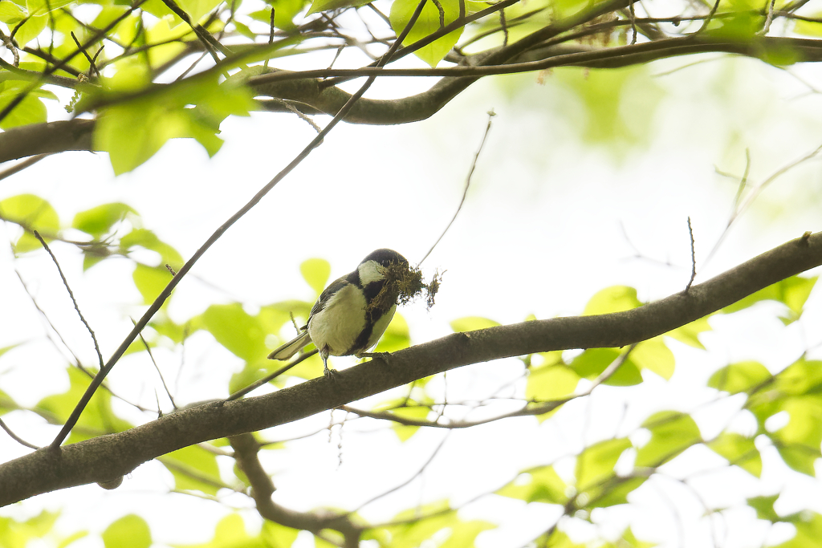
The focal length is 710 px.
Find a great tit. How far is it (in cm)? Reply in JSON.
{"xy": [348, 311], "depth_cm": 61.2}
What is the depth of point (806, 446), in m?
0.509
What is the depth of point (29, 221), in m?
0.502
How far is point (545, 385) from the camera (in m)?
0.518
